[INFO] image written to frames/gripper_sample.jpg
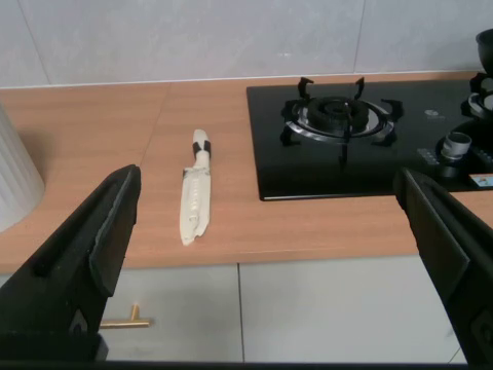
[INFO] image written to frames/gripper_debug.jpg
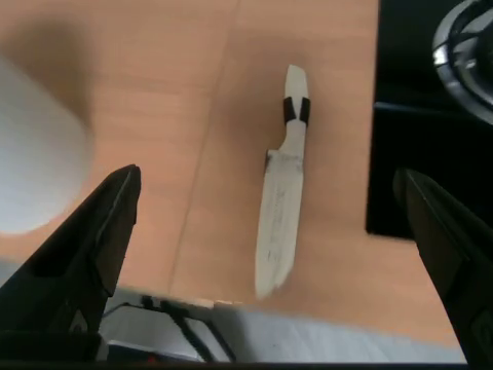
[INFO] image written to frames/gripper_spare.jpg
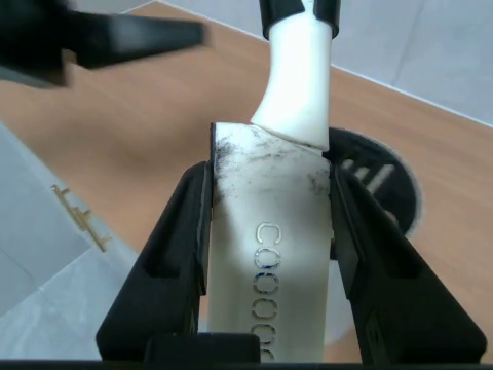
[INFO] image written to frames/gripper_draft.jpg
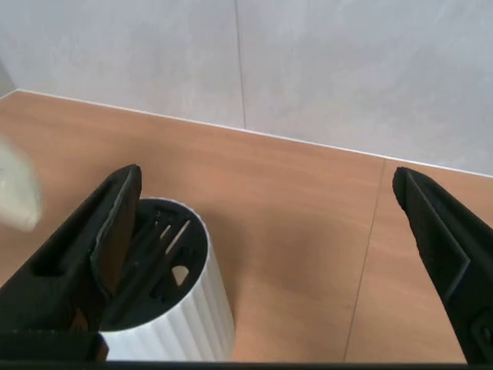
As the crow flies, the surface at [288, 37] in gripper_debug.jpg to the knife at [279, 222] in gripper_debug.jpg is 27.8 centimetres.
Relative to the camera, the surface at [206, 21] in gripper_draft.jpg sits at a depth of 65.3 centimetres.
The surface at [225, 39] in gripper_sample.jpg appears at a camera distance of 83.5 centimetres.
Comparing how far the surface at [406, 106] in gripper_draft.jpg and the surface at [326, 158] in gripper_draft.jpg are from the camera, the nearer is the surface at [406, 106] in gripper_draft.jpg.
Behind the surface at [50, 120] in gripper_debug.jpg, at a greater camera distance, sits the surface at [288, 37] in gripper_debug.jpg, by 13.7 centimetres.
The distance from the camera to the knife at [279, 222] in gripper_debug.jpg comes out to 37.1 centimetres.
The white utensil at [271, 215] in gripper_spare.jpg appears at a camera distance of 12.0 centimetres.
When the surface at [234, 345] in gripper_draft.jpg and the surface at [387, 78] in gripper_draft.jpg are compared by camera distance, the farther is the surface at [387, 78] in gripper_draft.jpg.
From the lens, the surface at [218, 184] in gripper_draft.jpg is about 69.3 centimetres away.
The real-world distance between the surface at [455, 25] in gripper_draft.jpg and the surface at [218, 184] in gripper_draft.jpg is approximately 48.5 centimetres.
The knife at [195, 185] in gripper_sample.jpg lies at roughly 49.0 centimetres from the camera.
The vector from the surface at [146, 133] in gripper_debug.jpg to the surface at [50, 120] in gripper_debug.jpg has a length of 11.6 centimetres.
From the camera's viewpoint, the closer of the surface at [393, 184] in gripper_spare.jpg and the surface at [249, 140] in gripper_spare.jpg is the surface at [249, 140] in gripper_spare.jpg.
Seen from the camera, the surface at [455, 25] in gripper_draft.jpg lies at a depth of 50.5 centimetres.
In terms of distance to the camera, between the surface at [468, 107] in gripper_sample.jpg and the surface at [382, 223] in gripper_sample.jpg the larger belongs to the surface at [468, 107] in gripper_sample.jpg.
